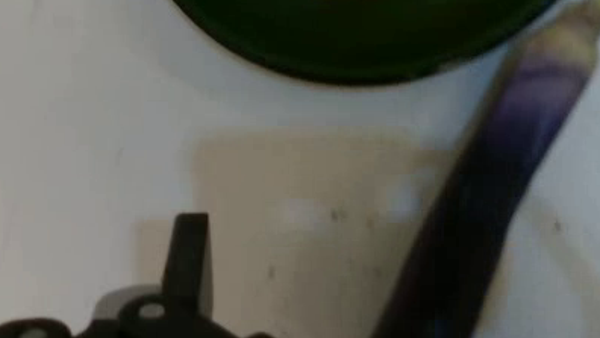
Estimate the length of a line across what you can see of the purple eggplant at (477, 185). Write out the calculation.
Real span ~ 3.0 cm
Edges: (450, 173), (519, 204)
Span in pixels = sqrt((519 - 450)**2 + (204 - 173)**2) = 76 px
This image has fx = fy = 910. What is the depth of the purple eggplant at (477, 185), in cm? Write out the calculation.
Distance = focal length * real span / span in pixels = 910 * 3.0 / 76 = 35.9 cm
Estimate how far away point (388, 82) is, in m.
0.394
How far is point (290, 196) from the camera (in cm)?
43.1
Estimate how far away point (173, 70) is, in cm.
44.9
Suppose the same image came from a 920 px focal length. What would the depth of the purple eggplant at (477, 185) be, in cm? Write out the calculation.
Distance = focal length * real span / span in pixels = 920 * 3.0 / 76 = 36.3 cm
